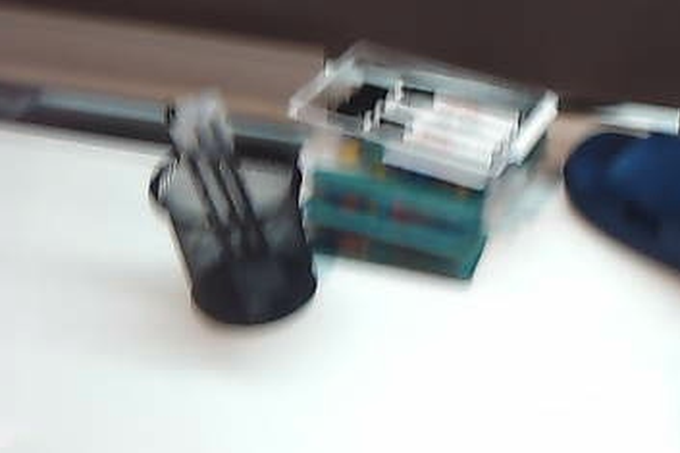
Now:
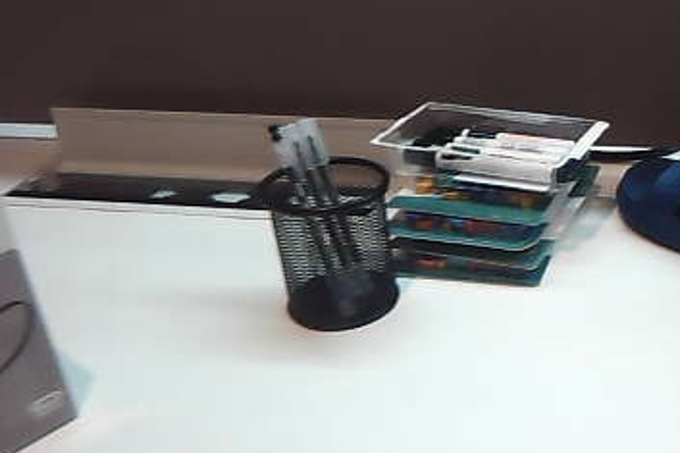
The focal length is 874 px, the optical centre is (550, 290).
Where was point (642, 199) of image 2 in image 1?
[590, 188]
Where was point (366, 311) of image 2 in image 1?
[280, 304]
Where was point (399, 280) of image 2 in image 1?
[318, 264]
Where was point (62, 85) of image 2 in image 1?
out of view
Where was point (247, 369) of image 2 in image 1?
[144, 377]
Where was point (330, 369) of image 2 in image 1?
[235, 383]
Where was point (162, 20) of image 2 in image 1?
out of view
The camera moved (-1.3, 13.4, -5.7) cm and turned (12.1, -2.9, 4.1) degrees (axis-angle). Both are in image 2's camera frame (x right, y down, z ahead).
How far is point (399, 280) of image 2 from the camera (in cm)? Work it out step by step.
Match in image 1: (318, 264)
Lens distortion: small
Without the rotation = (318, 264) rotated by (-12.1, 2.9, -4.1) degrees = (367, 465)
Parallax in y = 465 − 280 = 185 px
Pixels from centre = 465 − 290 = 175 px
Depth = (focal length × move down − pixels from centre × move ahead) / parallax = (874 × 13.4 − 175 × (-5.7)) / 185 = (11711.6 − (-997.5)) / 185 = 12709.1 / 185 = 68.7 cm
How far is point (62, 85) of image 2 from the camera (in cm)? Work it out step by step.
Match in image 1: out of view, so can't triangulate
Depth ≈ 92.5 cm
